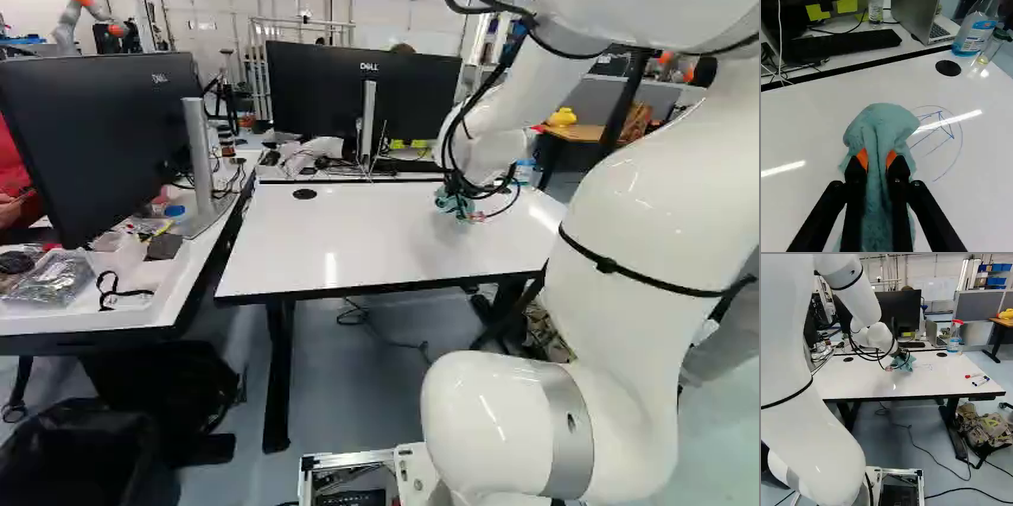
Nearer to camera: the keyboard located at (842,44), or the tabletop located at (773,136)?
A) the keyboard
B) the tabletop
B
Please identify which of the laptop located at (925,21) and the towel located at (883,123) is nearest the camera.
A) the towel
B) the laptop
A
Tell me the distance from the viewpoint to the small green-capped bottle located at (993,45).
A) 76.4 centimeters
B) 45.5 centimeters
C) 128.2 centimeters
B
How much deeper does point (777,125) sit in the image than point (886,107)?
A) 16.0 centimeters
B) 7.2 centimeters
C) 23.7 centimeters
D) 10.8 centimeters
A
Please estimate how far point (822,105) lies from the towel located at (883,123).
A) 15.4 centimeters
B) 29.3 centimeters
B
depth of point (898,30)
A) 42.1 centimeters
B) 59.4 centimeters
C) 83.8 centimeters
B
Quick one: depth of point (822,105)?
A) 146.4 centimeters
B) 72.8 centimeters
C) 36.2 centimeters
C
How far into the scene is point (880,64), counting from the camera?
A) 48.7 centimeters
B) 71.6 centimeters
A
